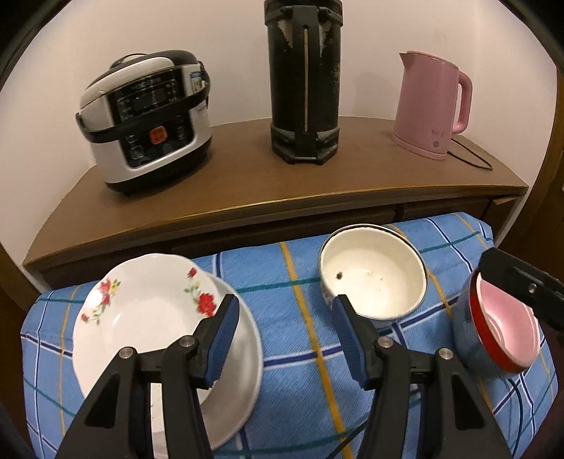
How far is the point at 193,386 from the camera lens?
2.40 inches

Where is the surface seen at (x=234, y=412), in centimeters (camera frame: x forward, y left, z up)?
(12.7, 3.9, -13.1)

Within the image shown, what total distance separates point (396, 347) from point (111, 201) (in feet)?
1.32

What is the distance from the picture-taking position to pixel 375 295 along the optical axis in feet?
0.68

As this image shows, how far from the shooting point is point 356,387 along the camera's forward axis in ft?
0.47

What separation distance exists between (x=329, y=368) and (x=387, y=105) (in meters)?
0.72

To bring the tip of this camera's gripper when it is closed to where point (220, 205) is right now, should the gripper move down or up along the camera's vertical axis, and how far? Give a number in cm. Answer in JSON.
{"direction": "up", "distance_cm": 7.7}

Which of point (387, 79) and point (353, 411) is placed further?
point (387, 79)

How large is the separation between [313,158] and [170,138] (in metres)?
0.20

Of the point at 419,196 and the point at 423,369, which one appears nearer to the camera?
the point at 423,369

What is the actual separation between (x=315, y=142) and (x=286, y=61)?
0.404 feet

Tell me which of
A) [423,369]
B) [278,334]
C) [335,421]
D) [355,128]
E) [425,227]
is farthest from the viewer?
[355,128]

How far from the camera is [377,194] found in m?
0.26

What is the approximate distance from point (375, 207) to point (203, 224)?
23.1 centimetres

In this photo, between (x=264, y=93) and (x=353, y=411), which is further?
(x=264, y=93)

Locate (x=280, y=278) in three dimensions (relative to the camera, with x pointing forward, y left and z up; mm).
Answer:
(222, 4, -37)

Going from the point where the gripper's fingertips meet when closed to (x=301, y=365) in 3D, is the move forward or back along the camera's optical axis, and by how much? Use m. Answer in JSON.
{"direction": "forward", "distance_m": 0.029}

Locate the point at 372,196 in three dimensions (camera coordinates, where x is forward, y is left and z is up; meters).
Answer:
(0.264, -0.115, 0.060)

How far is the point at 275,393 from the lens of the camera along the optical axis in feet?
0.47

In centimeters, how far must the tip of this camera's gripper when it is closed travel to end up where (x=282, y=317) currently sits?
7.0

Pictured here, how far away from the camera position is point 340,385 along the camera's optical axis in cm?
14.6

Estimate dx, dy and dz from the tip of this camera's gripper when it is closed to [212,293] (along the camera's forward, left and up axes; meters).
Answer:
(0.038, 0.059, -0.008)

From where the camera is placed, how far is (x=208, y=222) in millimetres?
239

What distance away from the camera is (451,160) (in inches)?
14.36

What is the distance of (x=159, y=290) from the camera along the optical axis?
19.0 centimetres

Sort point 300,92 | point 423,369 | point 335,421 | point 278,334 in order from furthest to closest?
1. point 300,92
2. point 278,334
3. point 335,421
4. point 423,369

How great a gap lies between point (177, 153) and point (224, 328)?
0.26m
